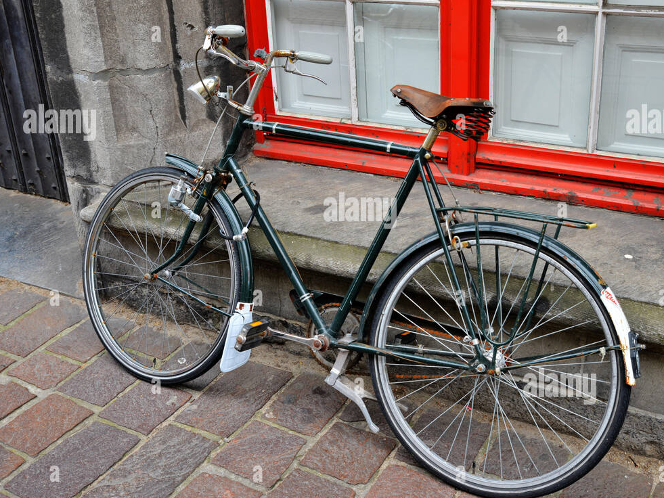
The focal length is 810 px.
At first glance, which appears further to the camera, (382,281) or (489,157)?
(489,157)

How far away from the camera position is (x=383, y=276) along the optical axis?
2.86 metres

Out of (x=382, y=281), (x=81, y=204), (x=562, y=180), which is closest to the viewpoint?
(x=382, y=281)

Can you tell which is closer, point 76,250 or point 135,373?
point 135,373

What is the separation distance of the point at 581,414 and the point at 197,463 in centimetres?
145

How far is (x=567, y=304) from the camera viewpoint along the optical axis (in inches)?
111

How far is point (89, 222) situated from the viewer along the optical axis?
408 cm

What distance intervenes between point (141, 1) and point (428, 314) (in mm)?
1961

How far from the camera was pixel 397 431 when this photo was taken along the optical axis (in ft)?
9.68

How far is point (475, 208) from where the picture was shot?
2.68 meters

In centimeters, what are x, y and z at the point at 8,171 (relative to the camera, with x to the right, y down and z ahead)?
(-213, -51, 537)

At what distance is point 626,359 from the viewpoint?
2.51 metres

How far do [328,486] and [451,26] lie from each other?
1.95 m

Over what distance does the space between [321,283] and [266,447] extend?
0.75 m

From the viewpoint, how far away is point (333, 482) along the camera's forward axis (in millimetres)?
2910

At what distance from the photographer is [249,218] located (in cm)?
340

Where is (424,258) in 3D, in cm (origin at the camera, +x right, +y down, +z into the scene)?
(32, 3, 280)

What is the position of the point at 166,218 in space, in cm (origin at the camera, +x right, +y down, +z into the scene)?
(-77, -14, 377)

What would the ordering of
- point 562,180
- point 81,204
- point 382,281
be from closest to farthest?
point 382,281 → point 562,180 → point 81,204

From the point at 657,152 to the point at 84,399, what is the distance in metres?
2.59

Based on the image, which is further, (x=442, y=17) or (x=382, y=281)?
(x=442, y=17)

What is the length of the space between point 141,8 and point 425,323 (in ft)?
6.37

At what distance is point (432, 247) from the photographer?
278cm
